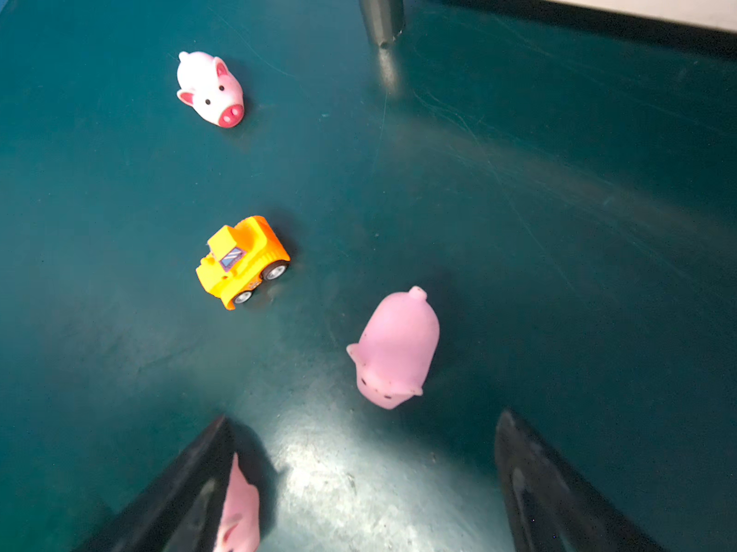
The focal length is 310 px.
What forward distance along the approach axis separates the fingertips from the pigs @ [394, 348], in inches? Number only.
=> 1.4
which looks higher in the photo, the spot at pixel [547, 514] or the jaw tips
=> the jaw tips
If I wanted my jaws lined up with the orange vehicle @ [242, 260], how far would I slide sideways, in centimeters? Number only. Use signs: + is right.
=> -5.5
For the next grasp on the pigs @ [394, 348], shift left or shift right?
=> right
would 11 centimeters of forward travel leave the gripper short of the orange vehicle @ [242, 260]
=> no
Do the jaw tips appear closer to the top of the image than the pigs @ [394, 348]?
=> no
